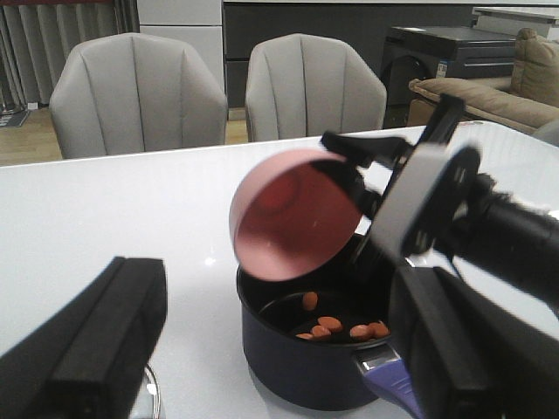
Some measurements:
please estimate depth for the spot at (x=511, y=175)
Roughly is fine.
The spot at (x=511, y=175) is at a depth of 81 centimetres.
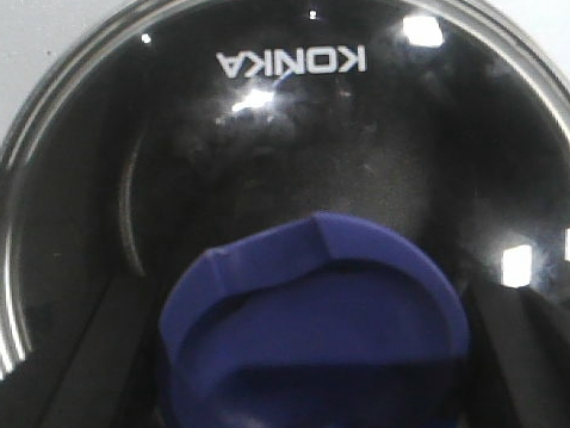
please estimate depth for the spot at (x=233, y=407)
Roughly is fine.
The spot at (x=233, y=407) is at a depth of 10 centimetres.
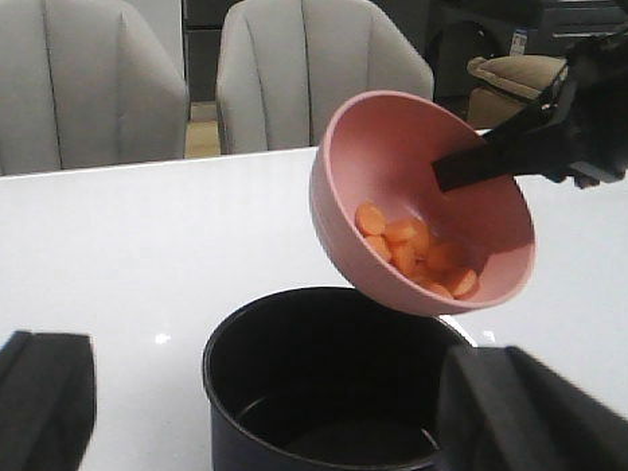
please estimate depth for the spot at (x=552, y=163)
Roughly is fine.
The spot at (x=552, y=163) is at a depth of 33 centimetres.
